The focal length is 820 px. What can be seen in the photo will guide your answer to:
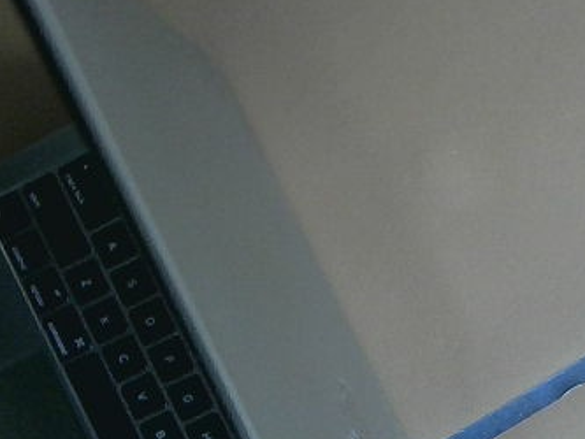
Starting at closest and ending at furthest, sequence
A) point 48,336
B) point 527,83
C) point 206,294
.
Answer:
point 206,294 < point 527,83 < point 48,336

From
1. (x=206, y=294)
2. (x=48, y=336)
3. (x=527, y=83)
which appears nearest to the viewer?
(x=206, y=294)

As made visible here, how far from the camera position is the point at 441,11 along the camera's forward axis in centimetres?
34.9

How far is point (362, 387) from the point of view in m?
0.323

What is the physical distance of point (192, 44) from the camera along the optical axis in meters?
0.345

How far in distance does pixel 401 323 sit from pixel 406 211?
5.0 cm

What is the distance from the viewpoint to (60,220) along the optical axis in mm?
365

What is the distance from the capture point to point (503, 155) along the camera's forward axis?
350 millimetres

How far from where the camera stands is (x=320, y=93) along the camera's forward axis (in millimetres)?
358

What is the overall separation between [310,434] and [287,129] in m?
0.186

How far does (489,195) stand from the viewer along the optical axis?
0.352 meters

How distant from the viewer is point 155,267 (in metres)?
0.156

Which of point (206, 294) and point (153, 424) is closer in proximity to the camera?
point (206, 294)

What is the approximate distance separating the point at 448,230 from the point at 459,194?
0.055ft

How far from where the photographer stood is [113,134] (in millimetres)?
155

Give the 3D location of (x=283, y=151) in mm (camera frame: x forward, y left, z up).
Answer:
(363, 4, 30)

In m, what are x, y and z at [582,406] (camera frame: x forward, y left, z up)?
(0.353, -0.126, -0.081)

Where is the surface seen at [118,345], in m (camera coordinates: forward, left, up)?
(0.363, 0.076, -0.055)

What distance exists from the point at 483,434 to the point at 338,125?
150 millimetres

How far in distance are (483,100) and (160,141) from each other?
19.7 cm

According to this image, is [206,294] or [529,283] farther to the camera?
[529,283]

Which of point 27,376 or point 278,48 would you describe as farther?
point 27,376

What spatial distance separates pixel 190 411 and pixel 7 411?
90mm
